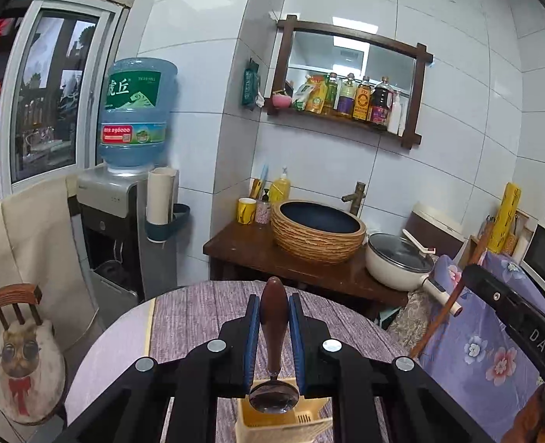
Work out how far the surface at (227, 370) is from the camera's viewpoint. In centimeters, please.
6.5
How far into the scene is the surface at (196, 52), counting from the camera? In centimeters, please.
67.6
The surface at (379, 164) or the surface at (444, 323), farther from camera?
surface at (379, 164)
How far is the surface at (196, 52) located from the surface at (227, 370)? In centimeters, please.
94.6
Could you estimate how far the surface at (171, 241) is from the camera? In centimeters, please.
91.1
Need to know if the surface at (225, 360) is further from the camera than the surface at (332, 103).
nope
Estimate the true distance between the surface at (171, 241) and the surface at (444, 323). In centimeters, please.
109.1
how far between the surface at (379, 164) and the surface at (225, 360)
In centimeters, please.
113.0
